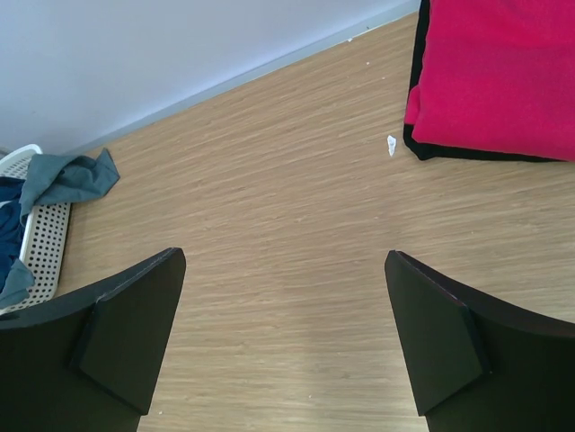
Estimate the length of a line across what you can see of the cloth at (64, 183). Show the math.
Physical span ≈ 9.1 cm
Edge pixels: (55, 155), (71, 201)
Span in the image = √((71 - 55)² + (201 - 155)²) = 49 px
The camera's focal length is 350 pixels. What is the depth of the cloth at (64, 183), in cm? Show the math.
Depth = focal length · physical span / span in the image = 350 · 9.1 / 49 = 65.0 cm
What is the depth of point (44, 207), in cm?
65.2
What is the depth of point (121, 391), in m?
0.096
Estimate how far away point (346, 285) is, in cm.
41.3
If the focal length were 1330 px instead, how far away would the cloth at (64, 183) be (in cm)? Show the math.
Depth = focal length · physical span / span in the image = 1330 · 9.1 / 49 = 247.0 cm
